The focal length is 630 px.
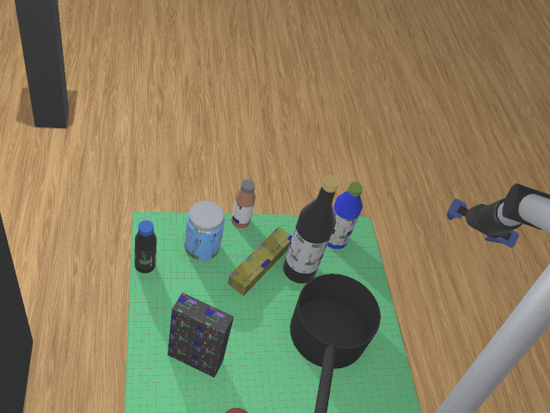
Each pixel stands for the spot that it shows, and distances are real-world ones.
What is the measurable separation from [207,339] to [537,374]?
4.725 ft

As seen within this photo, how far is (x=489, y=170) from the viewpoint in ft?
8.90

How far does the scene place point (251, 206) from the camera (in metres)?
1.41

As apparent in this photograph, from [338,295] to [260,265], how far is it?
7.07 inches

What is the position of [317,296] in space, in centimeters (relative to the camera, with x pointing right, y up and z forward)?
(9.2, -19.5, 135.8)

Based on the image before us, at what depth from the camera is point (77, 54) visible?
107.48 inches

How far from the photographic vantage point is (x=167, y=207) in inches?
89.76

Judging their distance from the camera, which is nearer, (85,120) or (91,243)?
(91,243)

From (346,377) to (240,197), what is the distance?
44.4 centimetres

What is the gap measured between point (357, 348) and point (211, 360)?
0.28 meters

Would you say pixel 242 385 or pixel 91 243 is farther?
pixel 91 243

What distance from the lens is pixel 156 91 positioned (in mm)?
2667

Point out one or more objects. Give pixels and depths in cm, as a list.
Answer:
- jar (204,231): 130.1 cm
- box (259,261): 136.5 cm
- bottle (243,205): 139.6 cm

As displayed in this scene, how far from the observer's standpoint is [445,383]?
6.633 ft

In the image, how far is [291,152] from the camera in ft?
8.44

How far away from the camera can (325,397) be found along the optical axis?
1.11 m

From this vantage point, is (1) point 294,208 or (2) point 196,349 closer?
(2) point 196,349

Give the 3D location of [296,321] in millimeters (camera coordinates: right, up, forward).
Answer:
(44, -229, 1250)
